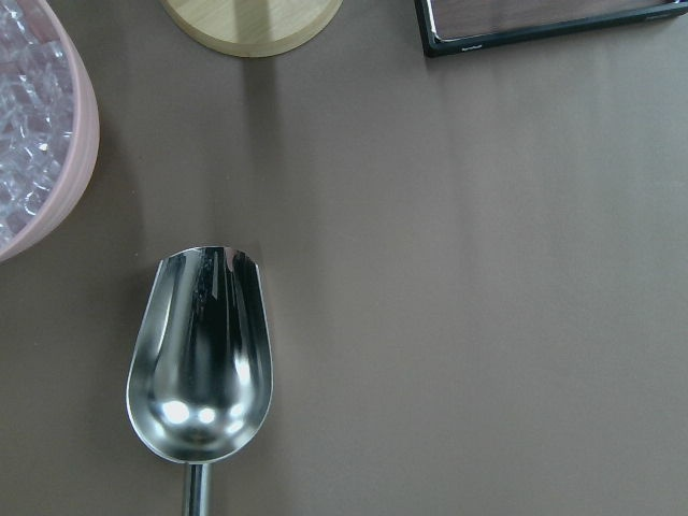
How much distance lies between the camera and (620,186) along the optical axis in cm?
39.5

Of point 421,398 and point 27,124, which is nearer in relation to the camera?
point 27,124

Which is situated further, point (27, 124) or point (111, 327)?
point (111, 327)

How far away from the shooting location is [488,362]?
1.277 ft

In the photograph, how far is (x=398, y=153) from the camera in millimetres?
388

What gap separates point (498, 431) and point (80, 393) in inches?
12.69

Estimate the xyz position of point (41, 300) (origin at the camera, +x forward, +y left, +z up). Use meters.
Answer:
(0.375, 0.230, -0.033)

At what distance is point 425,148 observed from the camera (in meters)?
0.389

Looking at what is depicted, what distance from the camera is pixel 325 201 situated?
1.265 ft

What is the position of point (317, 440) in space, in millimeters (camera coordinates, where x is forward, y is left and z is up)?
(383, 21, -141)

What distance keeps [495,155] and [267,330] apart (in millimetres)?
222

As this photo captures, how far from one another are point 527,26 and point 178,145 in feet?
0.933

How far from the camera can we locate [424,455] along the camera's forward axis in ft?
1.267

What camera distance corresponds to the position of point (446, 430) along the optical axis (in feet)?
1.270

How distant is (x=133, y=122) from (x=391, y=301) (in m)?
0.241

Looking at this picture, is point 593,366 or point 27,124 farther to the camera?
point 593,366

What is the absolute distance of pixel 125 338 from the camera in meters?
0.378

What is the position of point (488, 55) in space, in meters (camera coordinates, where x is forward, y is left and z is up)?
(0.392, -0.113, 0.159)

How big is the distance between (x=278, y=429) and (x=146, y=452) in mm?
101

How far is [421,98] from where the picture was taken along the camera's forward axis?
15.34 inches
